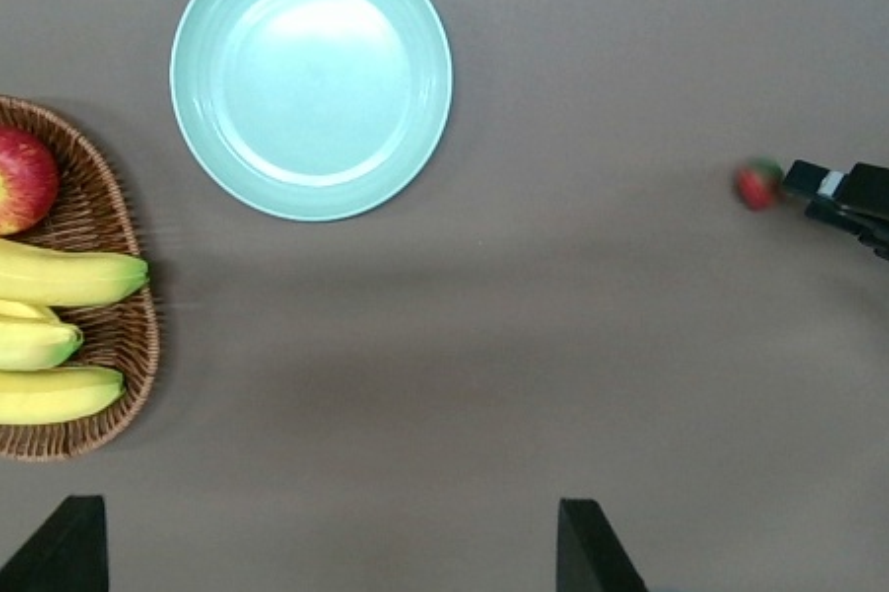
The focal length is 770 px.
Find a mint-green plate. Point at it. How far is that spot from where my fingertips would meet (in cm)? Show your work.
Where the fingertips would meet: at (334, 514), depth ≈ 16.4 cm
Mint-green plate: at (312, 54), depth ≈ 54.5 cm
Forward = object depth − fingertip depth = 54.5 − 16.4 = 38.1 cm
Right of the fingertips ≈ -4.0 cm
Down from the fingertips ≈ -18.4 cm
Total distance = √(forward² + right² + down²) = √(38.1² + (-4.0)² + (-18.4)²) = 42.5 cm
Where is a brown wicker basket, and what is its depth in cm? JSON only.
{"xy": [89, 218], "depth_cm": 56.3}
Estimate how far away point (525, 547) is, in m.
0.616
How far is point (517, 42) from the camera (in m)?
0.547
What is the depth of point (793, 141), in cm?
55.5
